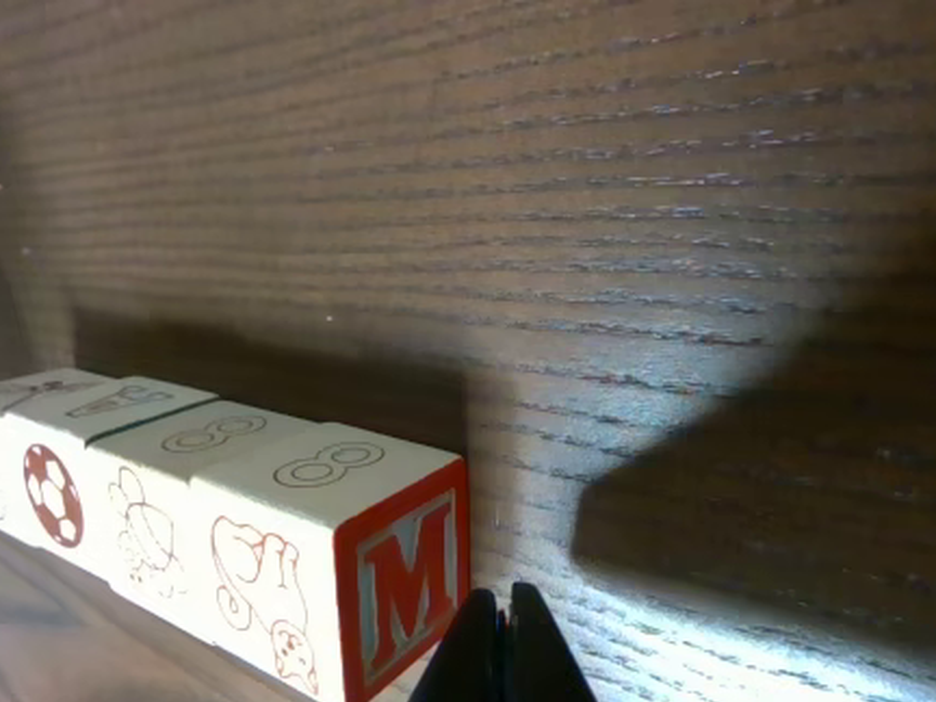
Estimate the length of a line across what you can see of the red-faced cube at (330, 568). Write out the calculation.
True size ≈ 3.9 cm
Opposite edges: (216, 585), (469, 549)
Size in the image = sqrt((469 - 216)^2 + (585 - 549)^2) = 256 px
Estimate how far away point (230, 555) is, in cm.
10.1
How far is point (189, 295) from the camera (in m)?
0.142
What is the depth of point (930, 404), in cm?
7.5
